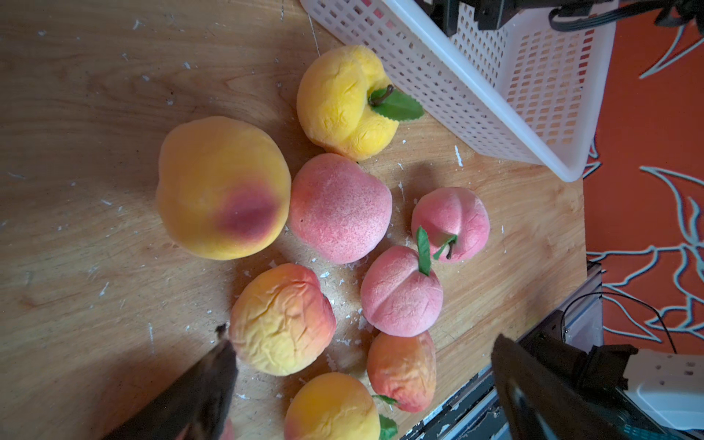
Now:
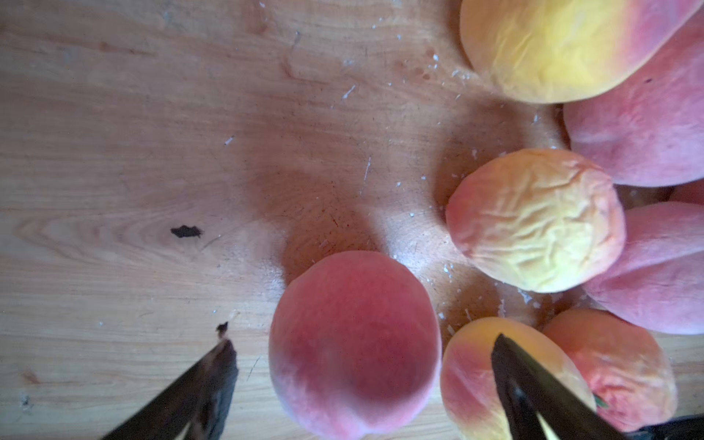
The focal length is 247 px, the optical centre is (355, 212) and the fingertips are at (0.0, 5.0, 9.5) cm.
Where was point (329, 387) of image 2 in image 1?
out of view
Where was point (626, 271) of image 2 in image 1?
[374, 309]
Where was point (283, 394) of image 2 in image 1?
out of view
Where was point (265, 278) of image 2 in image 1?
out of view
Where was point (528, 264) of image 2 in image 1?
[268, 367]
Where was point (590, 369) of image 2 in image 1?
[382, 383]
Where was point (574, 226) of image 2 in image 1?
[275, 338]
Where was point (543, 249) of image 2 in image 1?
[267, 358]
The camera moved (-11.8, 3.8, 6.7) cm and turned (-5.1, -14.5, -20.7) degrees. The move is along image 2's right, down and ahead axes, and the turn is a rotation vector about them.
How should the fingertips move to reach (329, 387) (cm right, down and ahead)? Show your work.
Match in image 1: out of view, so can't triangulate
Estimated depth: about 8.9 cm
Right of the camera: about -1.0 cm
Down from the camera: about 5.9 cm
Offset = (right, down, depth) - fingertips = (-1.0, 5.9, 8.9) - (0.0, 5.0, 9.5) = (-1.0, 0.9, -0.6) cm
Is that point where the fingertips would close? yes
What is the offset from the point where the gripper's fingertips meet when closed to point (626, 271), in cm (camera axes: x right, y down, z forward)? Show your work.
Match in image 1: (374, 309)
Lens distortion: small
Corrected for the turn = (374, 309) rotated by (5.1, 14.5, 20.7) degrees = (404, 299)
Parallax in x = 404 - 626 = -222 px
Pixels from centre = 404 - 355 = 49 px
Depth = (focal length * move right - pixels from centre * move ahead) / parallax = (247 * (-11.8) - 49 * 6.7) / (-222) = (-2914.6 - 328.3) / (-222) = -3242.9 / (-222) = 14.6 cm
Right of the camera: about 16.0 cm
Down from the camera: about 3.3 cm
Offset = (right, down, depth) - fingertips = (16.0, 3.3, 14.6) - (0.0, 5.0, 9.5) = (16.0, -1.7, 5.1) cm
Is that point where the fingertips would close? no
